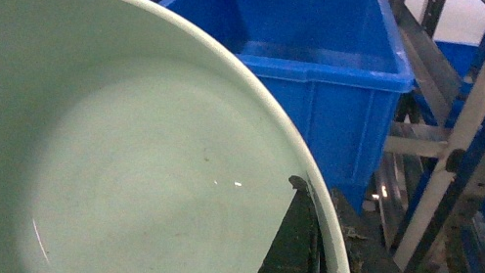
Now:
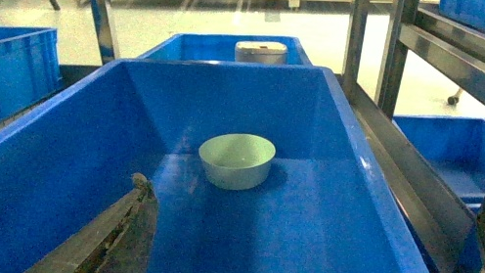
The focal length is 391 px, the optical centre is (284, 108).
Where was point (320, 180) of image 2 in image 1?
[362, 63]
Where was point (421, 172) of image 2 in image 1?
[442, 68]
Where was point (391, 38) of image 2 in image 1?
out of view
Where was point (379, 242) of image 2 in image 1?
[390, 63]
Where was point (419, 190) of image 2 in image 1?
[438, 81]
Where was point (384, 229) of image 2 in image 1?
[394, 54]
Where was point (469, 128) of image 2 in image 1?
out of view
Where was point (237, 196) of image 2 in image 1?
hidden
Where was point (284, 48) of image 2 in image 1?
out of view
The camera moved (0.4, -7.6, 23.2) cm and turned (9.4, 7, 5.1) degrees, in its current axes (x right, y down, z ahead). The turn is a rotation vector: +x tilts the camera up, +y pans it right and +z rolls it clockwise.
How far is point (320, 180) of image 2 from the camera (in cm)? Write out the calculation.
Match in image 1: (362, 63)
Lens distortion: small
Corrected for the turn = (362, 63) rotated by (-9.4, -7, -5.1) degrees = (312, 123)
Parallax in y = 123 - 180 = -57 px
Pixels from centre = 123 - 108 = 15 px
Depth = (focal length * move down - pixels from centre * move ahead) / parallax = (391 * (-7.6) - 15 * 23.2) / (-57) = (-2971.6 - 348) / (-57) = -3319.6 / (-57) = 58.2 cm
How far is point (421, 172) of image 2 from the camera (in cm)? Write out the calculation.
Match in image 1: (442, 68)
Lens distortion: small
Corrected for the turn = (442, 68) rotated by (-9.4, -7, -5.1) degrees = (387, 121)
Parallax in y = 121 - 172 = -51 px
Pixels from centre = 121 - 108 = 13 px
Depth = (focal length * move down - pixels from centre * move ahead) / parallax = (391 * (-7.6) - 13 * 23.2) / (-51) = (-2971.6 - 301.6) / (-51) = -3273.2 / (-51) = 64.2 cm
